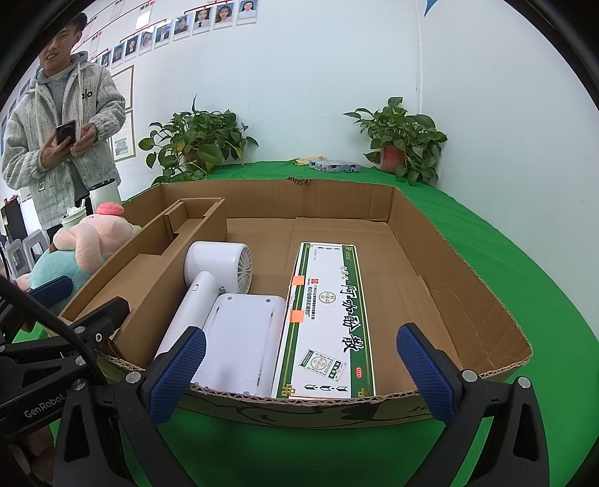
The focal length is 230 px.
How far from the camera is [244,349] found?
0.490 feet

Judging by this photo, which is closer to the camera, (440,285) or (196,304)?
(196,304)

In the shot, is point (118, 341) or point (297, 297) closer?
point (118, 341)

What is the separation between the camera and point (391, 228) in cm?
37.2

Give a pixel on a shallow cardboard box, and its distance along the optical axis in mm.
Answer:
(464, 269), 170 mm

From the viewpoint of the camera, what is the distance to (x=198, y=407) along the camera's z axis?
11.0 centimetres

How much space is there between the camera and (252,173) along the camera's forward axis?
79.9 cm

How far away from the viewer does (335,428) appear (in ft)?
0.401

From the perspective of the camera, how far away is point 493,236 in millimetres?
430

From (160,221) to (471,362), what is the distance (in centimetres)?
37.5

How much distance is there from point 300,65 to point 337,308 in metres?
1.176

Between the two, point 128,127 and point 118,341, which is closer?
point 118,341

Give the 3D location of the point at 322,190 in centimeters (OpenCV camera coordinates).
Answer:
(3.7, -11.7, 37.8)

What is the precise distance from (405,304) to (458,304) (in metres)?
0.060

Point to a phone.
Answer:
(66, 132)

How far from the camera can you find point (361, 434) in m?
0.121

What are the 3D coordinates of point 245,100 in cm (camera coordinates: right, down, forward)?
(-27.2, -79.1, 91.9)

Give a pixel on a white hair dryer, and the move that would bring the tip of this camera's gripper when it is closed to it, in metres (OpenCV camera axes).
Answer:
(217,277), offset (-0.076, -0.021, 0.069)

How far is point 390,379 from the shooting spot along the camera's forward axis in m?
0.151

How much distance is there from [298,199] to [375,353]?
28.8 centimetres
